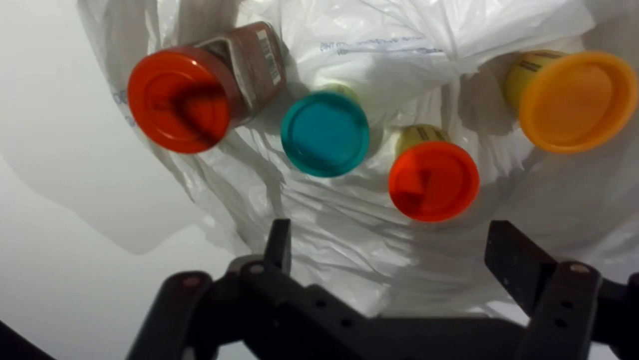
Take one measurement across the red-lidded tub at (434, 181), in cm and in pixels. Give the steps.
Real size ~ 4.7 cm
Opposite edges: (393, 165), (479, 186)
Apparent size = sqrt((479 - 393)**2 + (186 - 165)**2) = 89 px
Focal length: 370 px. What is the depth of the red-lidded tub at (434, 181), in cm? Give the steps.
Depth = focal length * real size / apparent size = 370 * 4.7 / 89 = 19.5 cm
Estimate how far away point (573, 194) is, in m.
0.25
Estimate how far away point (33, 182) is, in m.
0.33
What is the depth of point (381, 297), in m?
0.24
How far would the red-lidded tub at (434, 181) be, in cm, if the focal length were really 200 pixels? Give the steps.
Depth = focal length * real size / apparent size = 200 * 4.7 / 89 = 10.6 cm
